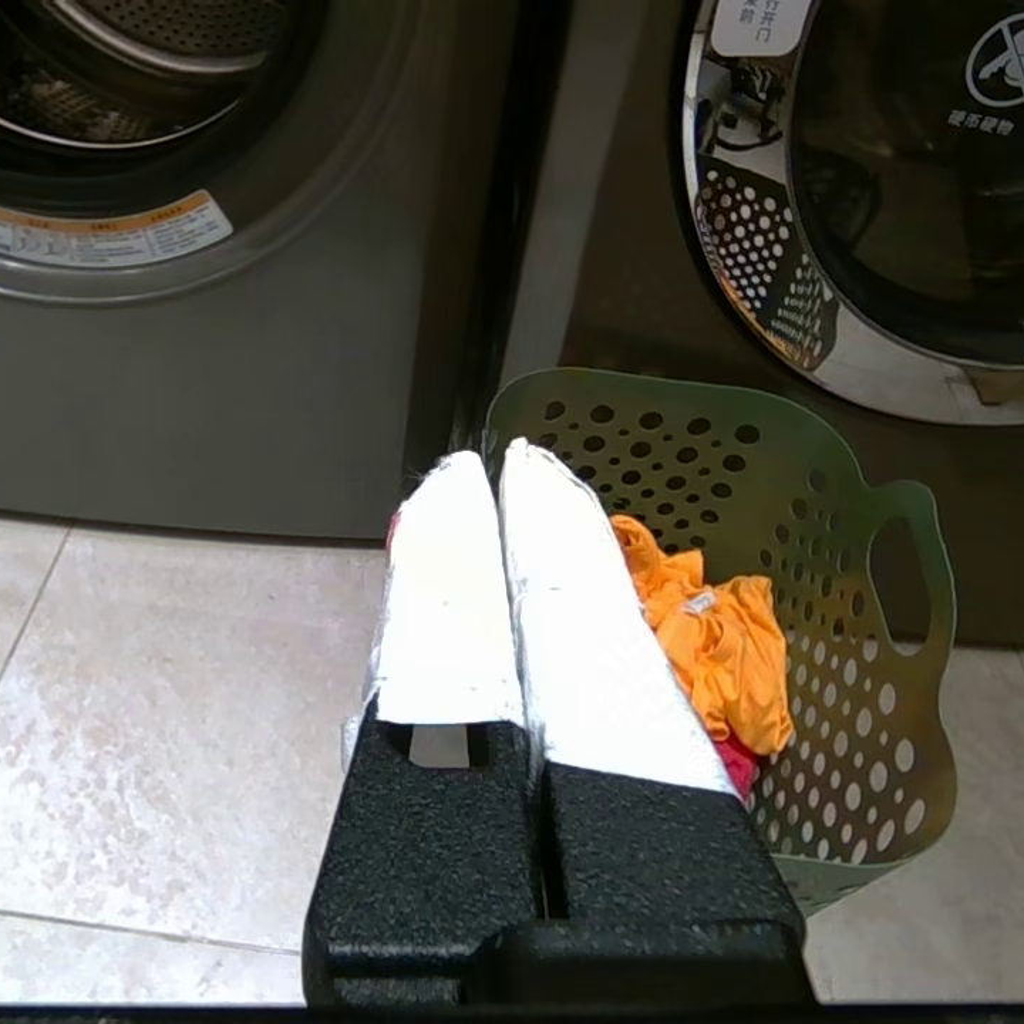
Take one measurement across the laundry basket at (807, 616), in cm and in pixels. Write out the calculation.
True span ≈ 37.2 cm
Edge pixels: (642, 377), (948, 819)
Span in the image = √((948 - 642)² + (819 - 377)²) = 538 px
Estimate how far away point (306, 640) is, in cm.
89.7
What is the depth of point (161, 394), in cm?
82.3
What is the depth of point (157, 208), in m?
0.720
